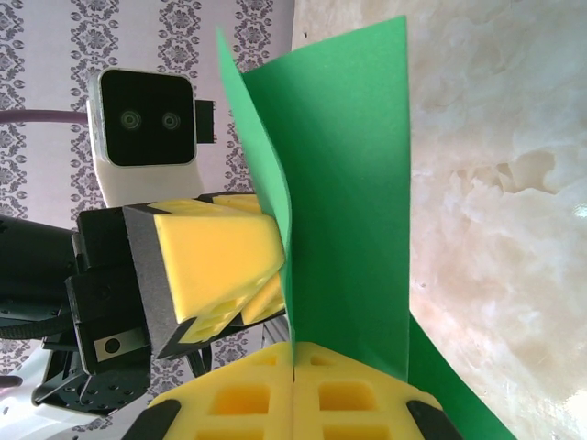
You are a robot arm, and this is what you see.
Depth check: which is nearer the camera, pixel <294, 292> or pixel <548, 378>? Tell me briefly.
Answer: Should be pixel <294, 292>.
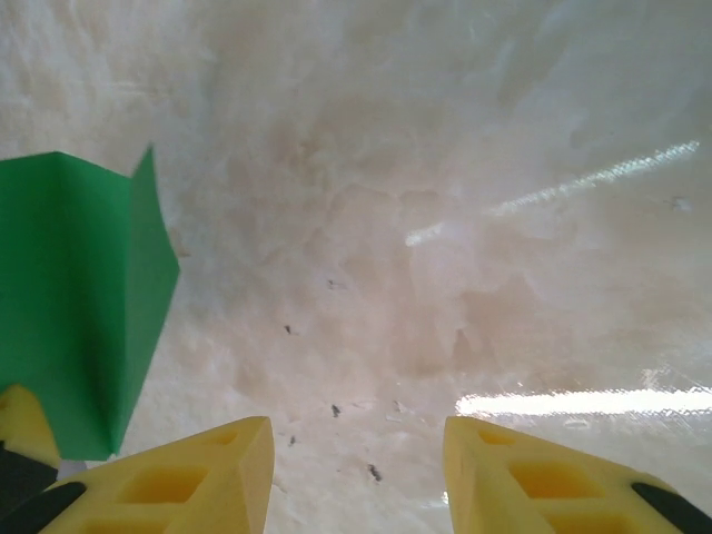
Depth check: which is nearer the camera, pixel <234, 375> or pixel <106, 405>? Tell me briefly.
Answer: Should be pixel <106, 405>.
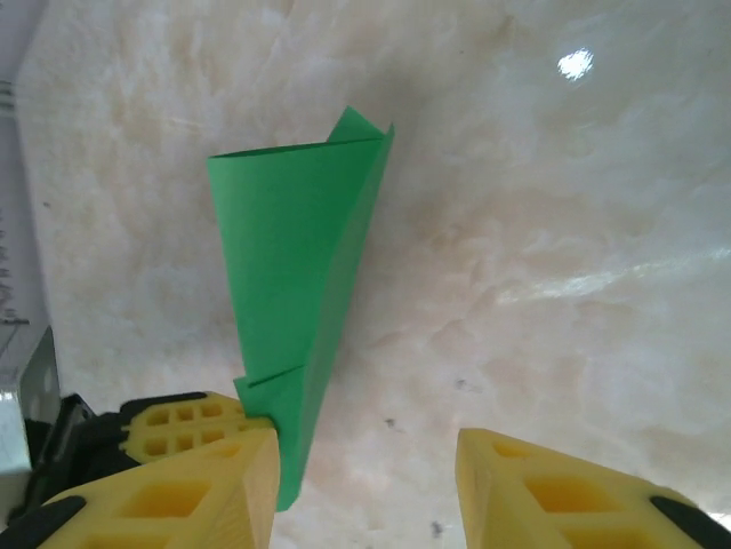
Depth check: which is nearer the camera, pixel <289, 42> or pixel <563, 54>? Tell me briefly.
Answer: Should be pixel <563, 54>.
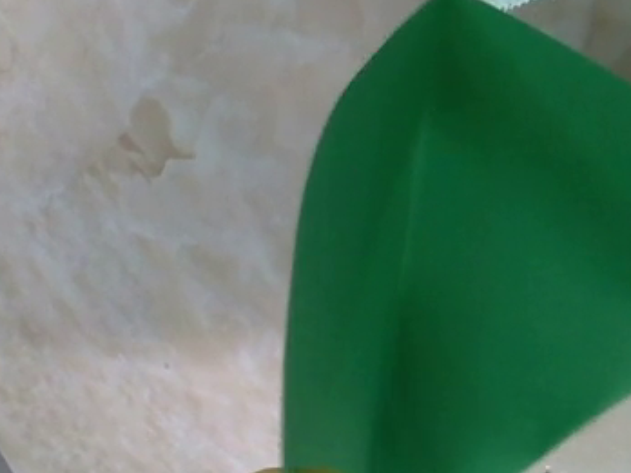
Depth check: which is nearer the camera, pixel <8, 452> or pixel <553, 463>? Tell me briefly.
Answer: Should be pixel <553, 463>.
